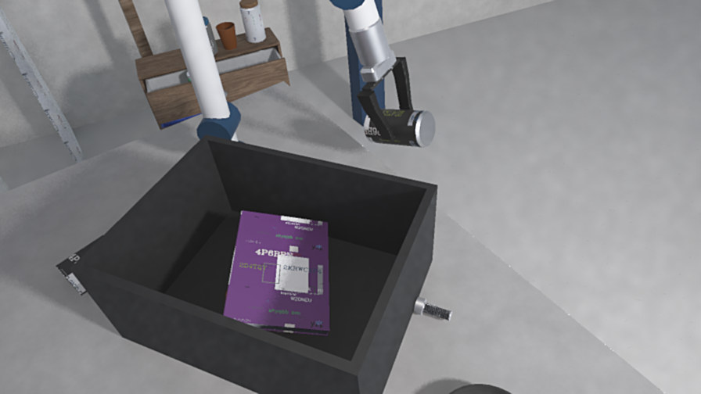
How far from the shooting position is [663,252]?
6.280 ft

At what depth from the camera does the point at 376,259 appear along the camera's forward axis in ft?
2.631

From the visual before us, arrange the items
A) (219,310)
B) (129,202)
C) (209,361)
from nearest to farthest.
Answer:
(209,361) < (219,310) < (129,202)

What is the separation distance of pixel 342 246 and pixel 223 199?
23.8 cm

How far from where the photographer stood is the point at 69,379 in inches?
27.19

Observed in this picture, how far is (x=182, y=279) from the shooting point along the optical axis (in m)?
0.802

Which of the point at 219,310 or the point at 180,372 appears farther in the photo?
the point at 219,310

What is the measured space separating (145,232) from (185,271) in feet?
0.417

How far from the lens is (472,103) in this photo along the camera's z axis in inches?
108.70

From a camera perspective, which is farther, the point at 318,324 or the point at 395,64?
the point at 395,64

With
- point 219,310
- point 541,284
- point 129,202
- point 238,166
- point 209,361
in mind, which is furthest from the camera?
point 541,284

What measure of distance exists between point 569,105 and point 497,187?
2.714 feet

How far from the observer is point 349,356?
68.1cm

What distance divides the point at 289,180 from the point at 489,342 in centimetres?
39.0

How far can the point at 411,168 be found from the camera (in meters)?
2.393

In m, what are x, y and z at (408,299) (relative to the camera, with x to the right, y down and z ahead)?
(0.081, 0.143, 0.668)

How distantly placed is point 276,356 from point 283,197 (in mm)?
337

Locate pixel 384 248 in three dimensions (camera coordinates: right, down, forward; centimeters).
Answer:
(5.7, 8.6, 80.5)

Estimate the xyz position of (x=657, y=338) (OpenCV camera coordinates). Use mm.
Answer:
(1058, 489, 1657)

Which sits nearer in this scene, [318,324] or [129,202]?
[318,324]

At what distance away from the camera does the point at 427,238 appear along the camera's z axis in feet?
2.293

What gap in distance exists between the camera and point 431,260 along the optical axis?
78.7 centimetres

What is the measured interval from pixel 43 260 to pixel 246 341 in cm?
53.8
